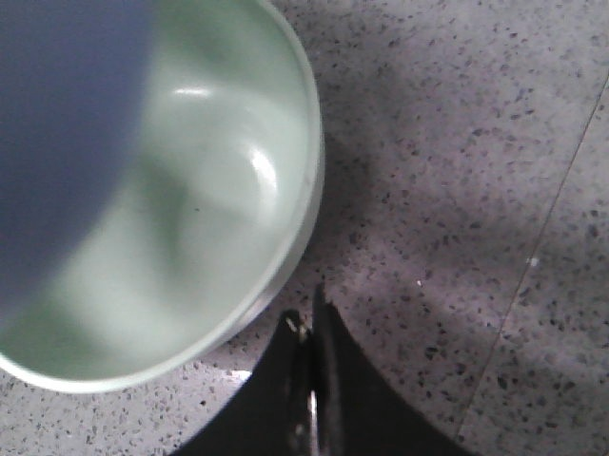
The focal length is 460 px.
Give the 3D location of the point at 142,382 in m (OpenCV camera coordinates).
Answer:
(-0.037, 0.037, 0.106)

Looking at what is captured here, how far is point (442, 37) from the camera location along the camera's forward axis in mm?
175

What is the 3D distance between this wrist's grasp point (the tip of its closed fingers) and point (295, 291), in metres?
0.049

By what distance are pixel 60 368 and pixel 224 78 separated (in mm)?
116

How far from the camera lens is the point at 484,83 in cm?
16.5

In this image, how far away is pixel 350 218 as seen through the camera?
0.167 meters

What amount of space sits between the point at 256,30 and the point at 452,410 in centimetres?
13.1

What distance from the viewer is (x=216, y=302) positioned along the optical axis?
0.173 metres

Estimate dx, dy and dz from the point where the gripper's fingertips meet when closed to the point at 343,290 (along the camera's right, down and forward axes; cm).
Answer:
(1.2, -0.7, 4.3)

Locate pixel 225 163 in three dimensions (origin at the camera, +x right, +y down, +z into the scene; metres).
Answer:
(-0.034, -0.022, 0.188)

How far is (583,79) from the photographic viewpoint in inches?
6.11

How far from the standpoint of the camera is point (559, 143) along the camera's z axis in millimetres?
152

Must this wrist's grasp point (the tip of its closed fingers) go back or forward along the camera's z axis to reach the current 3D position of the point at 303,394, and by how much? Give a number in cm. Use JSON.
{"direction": "back", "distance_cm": 3.5}

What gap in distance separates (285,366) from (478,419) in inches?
3.20

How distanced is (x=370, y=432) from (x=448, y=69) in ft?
0.464

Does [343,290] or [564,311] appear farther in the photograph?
[343,290]

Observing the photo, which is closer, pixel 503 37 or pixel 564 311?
pixel 564 311

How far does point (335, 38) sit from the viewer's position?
190mm

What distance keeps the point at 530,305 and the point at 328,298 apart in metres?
0.063

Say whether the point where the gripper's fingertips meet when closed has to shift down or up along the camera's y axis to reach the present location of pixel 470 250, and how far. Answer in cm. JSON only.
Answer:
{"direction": "up", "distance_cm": 2.1}

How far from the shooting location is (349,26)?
18.9 centimetres

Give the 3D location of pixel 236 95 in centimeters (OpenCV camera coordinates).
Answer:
(-2.8, -4.9, 18.5)

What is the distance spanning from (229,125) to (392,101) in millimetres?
66

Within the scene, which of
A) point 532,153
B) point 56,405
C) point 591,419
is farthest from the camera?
point 56,405

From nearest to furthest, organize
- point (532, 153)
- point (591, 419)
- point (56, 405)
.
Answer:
point (591, 419) → point (532, 153) → point (56, 405)

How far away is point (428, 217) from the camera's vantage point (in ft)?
0.521
